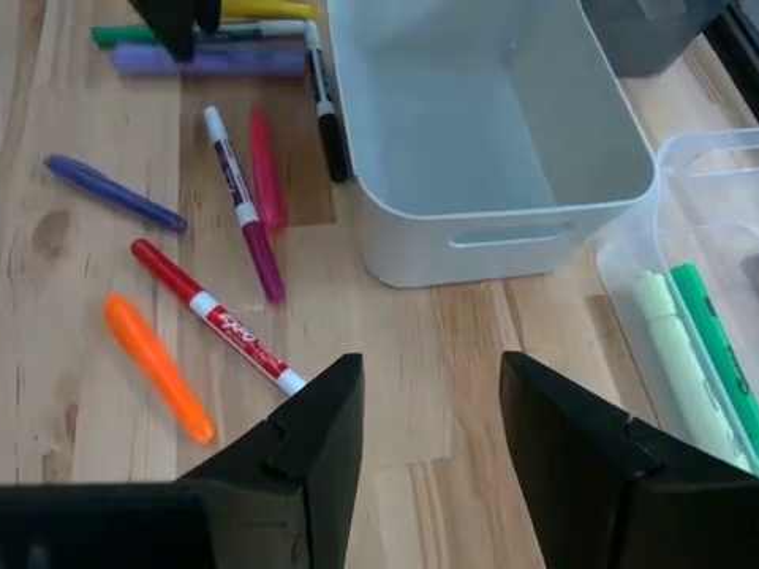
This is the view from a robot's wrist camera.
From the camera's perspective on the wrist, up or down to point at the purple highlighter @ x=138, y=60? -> up
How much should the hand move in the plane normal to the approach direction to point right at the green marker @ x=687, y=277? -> right 15.1 cm, down 3.8 cm
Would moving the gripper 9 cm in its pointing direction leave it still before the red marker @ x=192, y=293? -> yes
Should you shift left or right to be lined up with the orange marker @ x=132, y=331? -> left
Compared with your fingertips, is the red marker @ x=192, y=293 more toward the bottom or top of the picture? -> top
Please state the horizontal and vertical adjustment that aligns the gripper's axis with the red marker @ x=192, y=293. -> left 11.0 cm, down 3.7 cm
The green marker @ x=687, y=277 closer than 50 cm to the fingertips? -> yes
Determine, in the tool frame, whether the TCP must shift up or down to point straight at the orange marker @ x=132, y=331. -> down
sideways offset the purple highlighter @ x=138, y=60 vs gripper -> left 17.0 cm
